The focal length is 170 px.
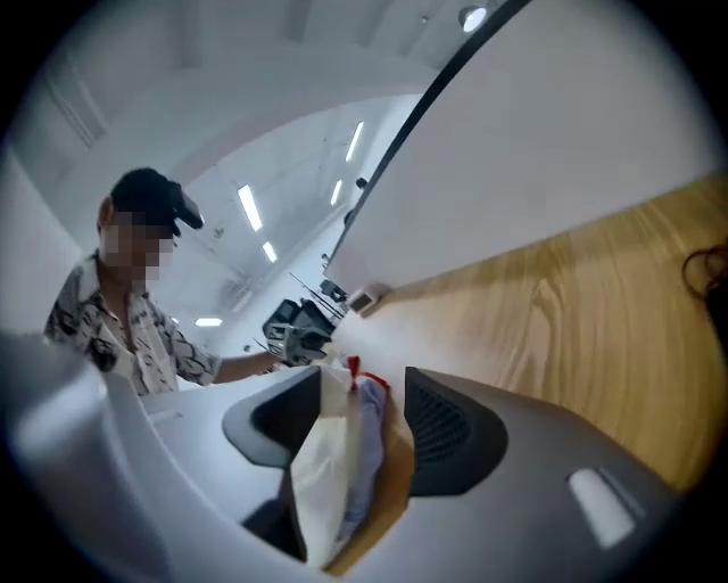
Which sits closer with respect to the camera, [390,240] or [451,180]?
[451,180]

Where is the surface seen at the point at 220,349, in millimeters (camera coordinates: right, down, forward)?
(-4683, 2080, 4462)

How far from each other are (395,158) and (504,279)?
242 mm

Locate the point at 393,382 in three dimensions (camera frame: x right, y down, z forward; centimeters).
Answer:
(4.8, 16.0, 26.0)

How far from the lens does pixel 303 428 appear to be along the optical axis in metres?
0.071

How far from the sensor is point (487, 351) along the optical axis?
0.163m

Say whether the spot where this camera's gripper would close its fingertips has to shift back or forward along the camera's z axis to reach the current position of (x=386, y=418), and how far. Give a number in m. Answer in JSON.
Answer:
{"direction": "forward", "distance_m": 0.104}

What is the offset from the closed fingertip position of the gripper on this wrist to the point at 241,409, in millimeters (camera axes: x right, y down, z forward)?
(-35, -11, -63)

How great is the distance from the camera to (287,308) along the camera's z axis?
1.303m

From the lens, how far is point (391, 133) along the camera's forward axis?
11.665 ft

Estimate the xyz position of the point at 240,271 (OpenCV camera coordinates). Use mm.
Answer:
(-3599, -396, 4400)

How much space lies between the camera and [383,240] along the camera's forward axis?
16.23 inches

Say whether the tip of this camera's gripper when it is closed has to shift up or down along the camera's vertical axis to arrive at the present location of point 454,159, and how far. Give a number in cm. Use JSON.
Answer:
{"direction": "up", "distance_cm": 21.9}

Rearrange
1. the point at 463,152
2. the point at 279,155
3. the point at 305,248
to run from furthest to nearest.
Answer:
1. the point at 305,248
2. the point at 279,155
3. the point at 463,152

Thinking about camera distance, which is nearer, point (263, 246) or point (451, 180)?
point (451, 180)

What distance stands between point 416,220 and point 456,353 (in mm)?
237

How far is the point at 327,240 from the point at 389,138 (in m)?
3.813

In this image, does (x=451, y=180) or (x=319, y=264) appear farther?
(x=319, y=264)

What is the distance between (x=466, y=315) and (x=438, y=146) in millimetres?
239

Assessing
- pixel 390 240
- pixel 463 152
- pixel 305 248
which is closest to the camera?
pixel 463 152

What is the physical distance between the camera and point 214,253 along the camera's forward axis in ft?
10.253

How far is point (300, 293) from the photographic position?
17.366 feet

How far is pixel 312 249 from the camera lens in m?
5.862

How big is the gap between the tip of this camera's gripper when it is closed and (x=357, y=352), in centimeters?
38.1

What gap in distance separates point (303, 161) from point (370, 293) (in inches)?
171.38

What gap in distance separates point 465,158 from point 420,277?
30.2 cm

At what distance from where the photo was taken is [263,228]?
13.425 ft
